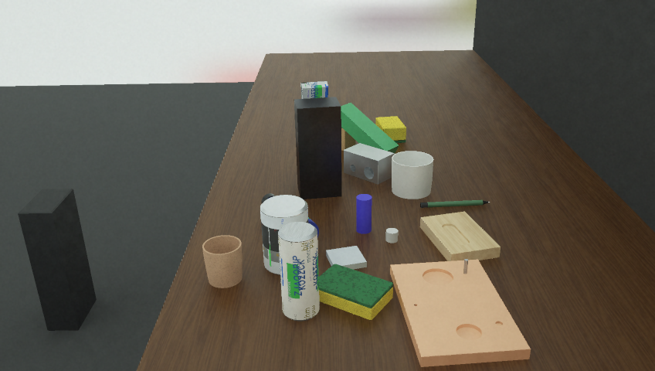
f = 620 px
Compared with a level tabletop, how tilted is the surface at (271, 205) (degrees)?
0

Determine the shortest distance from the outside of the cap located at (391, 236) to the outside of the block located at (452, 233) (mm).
54

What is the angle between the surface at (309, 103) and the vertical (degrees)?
90

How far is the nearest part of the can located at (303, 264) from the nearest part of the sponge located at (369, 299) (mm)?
6

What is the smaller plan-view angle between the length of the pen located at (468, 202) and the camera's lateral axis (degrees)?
3

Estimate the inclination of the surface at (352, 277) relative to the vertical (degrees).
90

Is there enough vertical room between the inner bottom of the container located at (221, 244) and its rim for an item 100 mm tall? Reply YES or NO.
NO.

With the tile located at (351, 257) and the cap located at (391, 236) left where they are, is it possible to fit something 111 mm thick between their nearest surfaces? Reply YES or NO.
NO.

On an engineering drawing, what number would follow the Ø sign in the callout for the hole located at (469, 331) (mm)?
34

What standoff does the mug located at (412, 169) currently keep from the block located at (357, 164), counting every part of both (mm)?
5

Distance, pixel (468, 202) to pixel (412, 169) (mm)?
123

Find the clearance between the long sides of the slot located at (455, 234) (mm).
24

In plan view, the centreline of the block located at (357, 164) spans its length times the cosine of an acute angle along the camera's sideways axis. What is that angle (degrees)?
43

